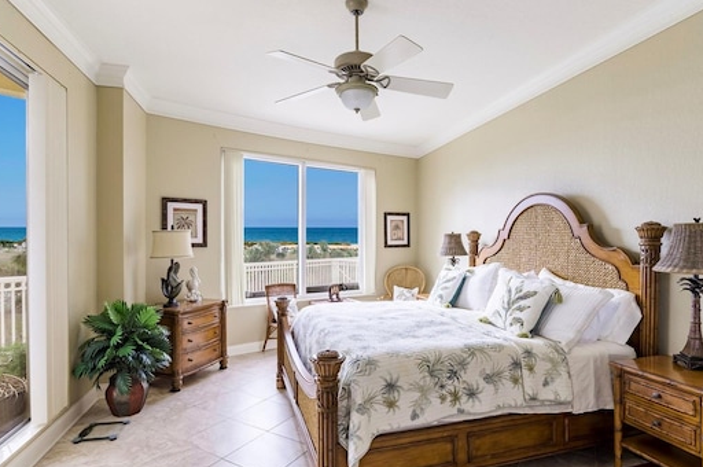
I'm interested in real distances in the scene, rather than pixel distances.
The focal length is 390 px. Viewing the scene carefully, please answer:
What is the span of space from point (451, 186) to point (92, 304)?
4147 mm

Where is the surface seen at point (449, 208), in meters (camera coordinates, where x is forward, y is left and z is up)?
(5.18, -1.30, 0.33)

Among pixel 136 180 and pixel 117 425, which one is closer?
pixel 117 425

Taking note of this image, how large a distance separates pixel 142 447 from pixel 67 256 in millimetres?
1488

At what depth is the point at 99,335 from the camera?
307 cm

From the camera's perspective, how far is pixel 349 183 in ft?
19.6

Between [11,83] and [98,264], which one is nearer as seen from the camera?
[11,83]

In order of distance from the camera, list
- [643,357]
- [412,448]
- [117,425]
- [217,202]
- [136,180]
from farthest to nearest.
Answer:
[217,202] > [136,180] > [117,425] > [643,357] > [412,448]

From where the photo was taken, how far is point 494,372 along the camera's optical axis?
7.34 ft

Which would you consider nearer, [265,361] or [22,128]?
[22,128]

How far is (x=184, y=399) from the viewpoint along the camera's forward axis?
3.47 meters

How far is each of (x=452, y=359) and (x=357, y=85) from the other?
170 centimetres

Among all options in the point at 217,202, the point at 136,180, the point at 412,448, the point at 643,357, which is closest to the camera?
the point at 412,448

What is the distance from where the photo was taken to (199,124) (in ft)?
15.0

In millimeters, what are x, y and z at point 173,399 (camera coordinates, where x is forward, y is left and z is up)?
(3477, 1594, -1490)

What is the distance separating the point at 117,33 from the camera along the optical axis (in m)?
2.91

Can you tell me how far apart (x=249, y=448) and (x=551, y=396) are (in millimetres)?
1987

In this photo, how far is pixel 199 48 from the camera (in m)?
3.11

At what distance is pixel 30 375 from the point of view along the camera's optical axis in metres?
2.66

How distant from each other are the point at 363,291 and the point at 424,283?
3.01 ft

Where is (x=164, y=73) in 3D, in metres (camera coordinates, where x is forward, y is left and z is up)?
(3.57, 1.67, 1.42)

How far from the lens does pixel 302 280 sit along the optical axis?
5399 millimetres

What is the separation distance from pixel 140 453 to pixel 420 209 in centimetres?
458
